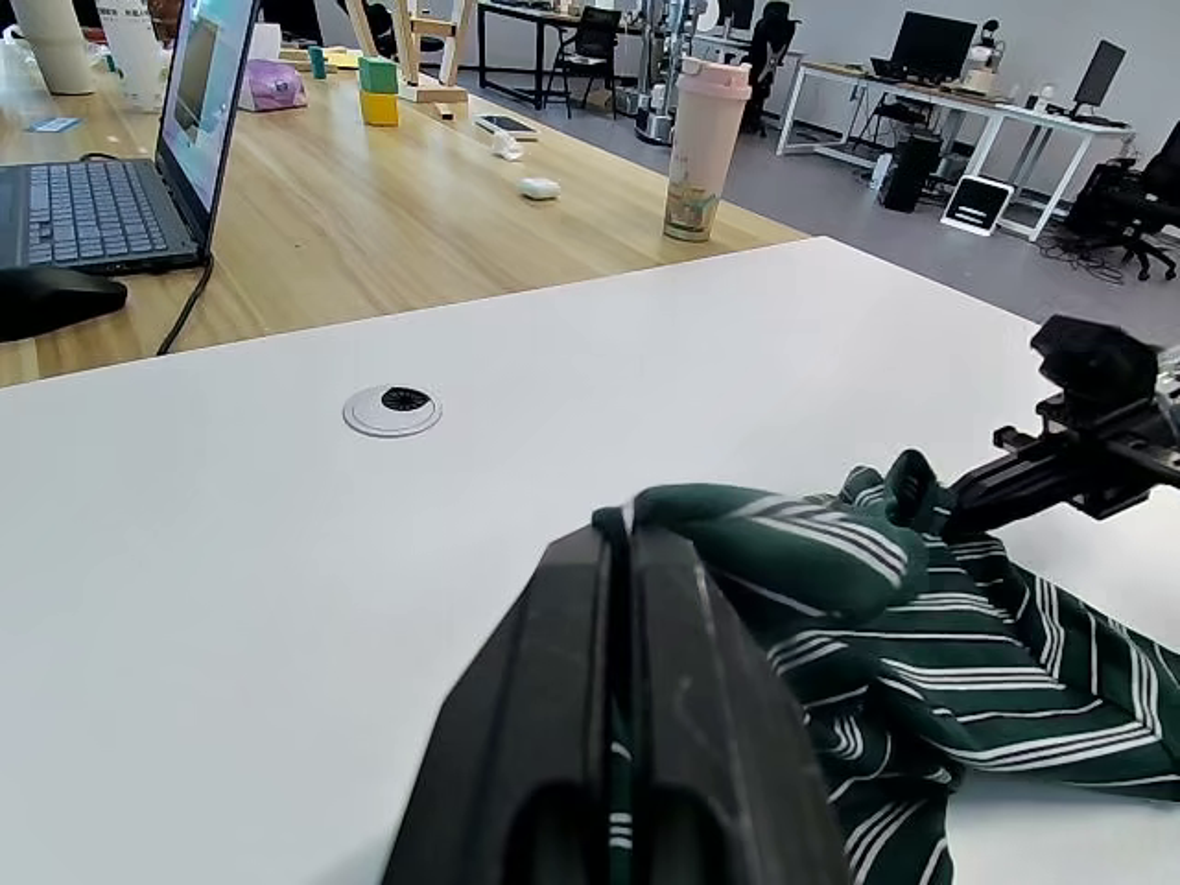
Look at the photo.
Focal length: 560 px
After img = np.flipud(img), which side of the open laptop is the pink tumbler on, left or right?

Right.

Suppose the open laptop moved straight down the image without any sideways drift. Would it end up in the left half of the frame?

Yes.

